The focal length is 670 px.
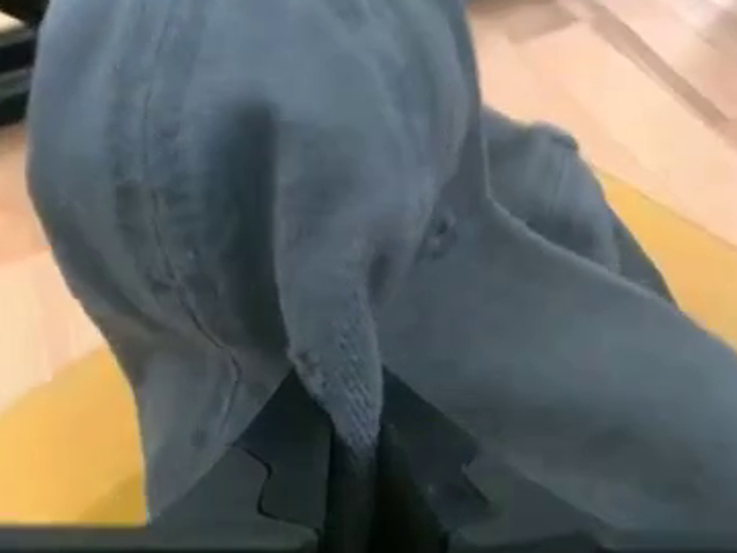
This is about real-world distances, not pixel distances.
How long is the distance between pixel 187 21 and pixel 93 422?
8.28 inches

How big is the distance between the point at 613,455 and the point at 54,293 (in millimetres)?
262

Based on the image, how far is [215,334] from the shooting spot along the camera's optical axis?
0.336 feet

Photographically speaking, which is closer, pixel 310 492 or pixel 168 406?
pixel 310 492

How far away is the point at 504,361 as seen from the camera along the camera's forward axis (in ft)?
0.415

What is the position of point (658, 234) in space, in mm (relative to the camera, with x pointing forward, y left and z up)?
(325, -131, 19)

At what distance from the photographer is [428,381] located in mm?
120

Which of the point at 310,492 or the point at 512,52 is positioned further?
the point at 512,52

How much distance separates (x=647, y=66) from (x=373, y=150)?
1.167ft

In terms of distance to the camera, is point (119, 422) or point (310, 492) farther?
point (119, 422)

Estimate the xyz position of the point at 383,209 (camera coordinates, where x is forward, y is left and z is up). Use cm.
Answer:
(9.7, -0.2, 1.0)

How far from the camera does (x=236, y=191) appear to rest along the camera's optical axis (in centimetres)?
9.5

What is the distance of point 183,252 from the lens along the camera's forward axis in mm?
96

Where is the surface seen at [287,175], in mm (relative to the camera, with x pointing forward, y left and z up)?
(93, 12, 14)

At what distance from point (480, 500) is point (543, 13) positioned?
431 mm

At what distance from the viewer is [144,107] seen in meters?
0.094

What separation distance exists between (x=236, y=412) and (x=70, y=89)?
0.187ft

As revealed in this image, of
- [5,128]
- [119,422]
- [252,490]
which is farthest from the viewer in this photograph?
[5,128]

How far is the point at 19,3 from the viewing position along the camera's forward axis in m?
0.321

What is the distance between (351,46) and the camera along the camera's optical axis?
101mm

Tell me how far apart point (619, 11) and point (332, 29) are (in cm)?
39.4

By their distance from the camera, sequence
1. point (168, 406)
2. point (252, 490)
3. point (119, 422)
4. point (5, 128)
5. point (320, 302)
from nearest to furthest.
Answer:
point (252, 490) < point (320, 302) < point (168, 406) < point (119, 422) < point (5, 128)

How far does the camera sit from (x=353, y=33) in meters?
0.102
